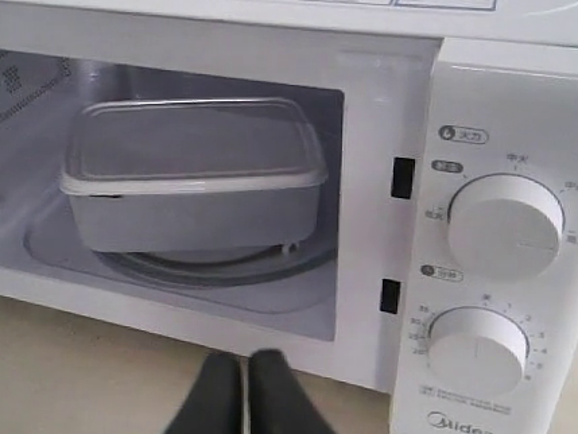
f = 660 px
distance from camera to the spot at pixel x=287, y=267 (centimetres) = 49
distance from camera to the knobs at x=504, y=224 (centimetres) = 29
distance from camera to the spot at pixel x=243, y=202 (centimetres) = 47
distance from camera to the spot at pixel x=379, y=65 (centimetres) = 29
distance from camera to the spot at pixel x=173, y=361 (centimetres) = 49
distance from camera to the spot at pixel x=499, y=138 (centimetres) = 28
